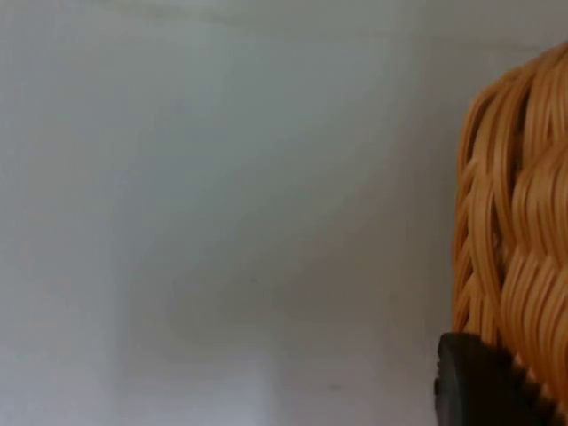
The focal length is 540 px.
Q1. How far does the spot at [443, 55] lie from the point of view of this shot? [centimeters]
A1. 14.9cm

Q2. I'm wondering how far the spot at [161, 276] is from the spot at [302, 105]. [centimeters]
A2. 5.3cm

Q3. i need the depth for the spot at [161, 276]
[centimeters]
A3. 12.4cm

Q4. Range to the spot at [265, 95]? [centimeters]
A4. 13.0cm

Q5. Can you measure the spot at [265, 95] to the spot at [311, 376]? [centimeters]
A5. 7.2cm

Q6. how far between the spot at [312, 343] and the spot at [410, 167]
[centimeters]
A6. 5.4cm

